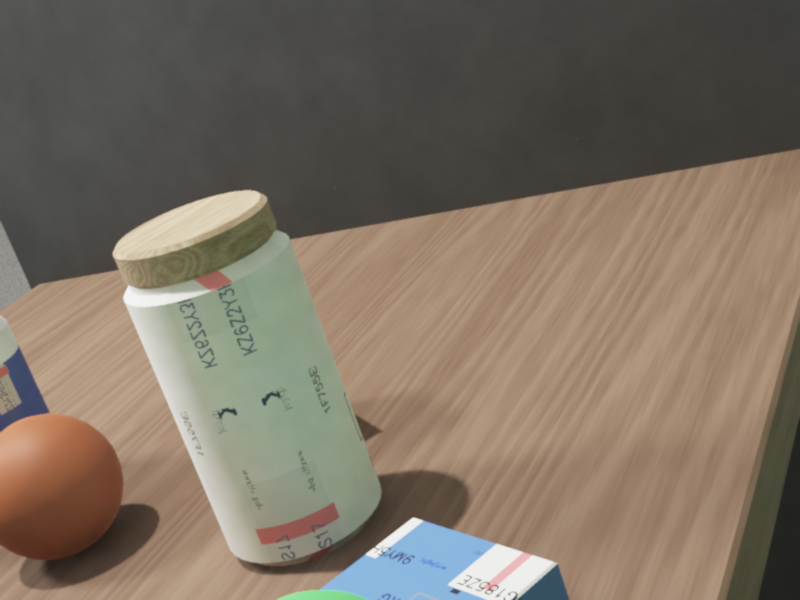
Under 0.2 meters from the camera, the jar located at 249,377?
no
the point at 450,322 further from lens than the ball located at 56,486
yes
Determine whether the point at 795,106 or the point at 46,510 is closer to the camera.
the point at 46,510
